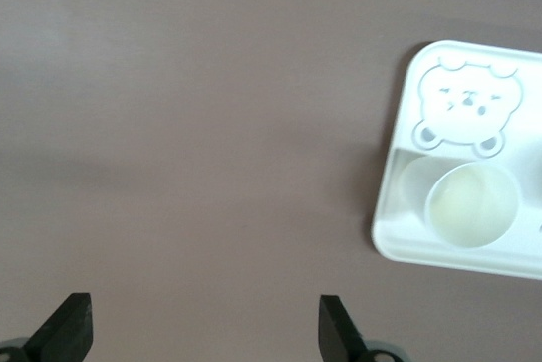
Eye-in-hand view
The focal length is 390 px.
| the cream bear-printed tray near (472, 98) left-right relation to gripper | Right |
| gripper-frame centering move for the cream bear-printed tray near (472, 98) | Right 247 mm, up 113 mm |
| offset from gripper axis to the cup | Right 238 mm, up 15 mm |
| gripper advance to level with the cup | 206 mm |
